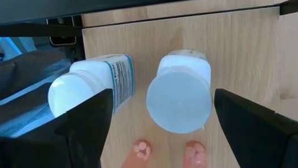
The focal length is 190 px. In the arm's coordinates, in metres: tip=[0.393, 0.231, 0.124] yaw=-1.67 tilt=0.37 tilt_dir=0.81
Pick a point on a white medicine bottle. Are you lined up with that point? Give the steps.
White medicine bottle: pixel (177, 99)
Spot straight below the gripper: (166, 95)
Error right in the image ~ 0.006 m
Error up in the image ~ -0.002 m
Image right, in the arm's axes = (cos(yaw), sin(yaw)) = (cos(-1.67), sin(-1.67)) = (-0.099, -0.995)
Image up, in the arm's axes = (-sin(yaw), cos(yaw)) = (0.995, -0.099)
Move = error right * image right + error up * image up = 0.006 * (-0.099, -0.995) + (-0.002) * (0.995, -0.099) = (-0.003, -0.006) m
New position = tip + move = (0.393, 0.231) + (-0.003, -0.006) = (0.390, 0.225) m
Distance to move = sqrt((-0.003)**2 + (-0.006)**2) = 0.007 m
Lined up (within 0.02 m)? 0.007 < 0.02, so yes
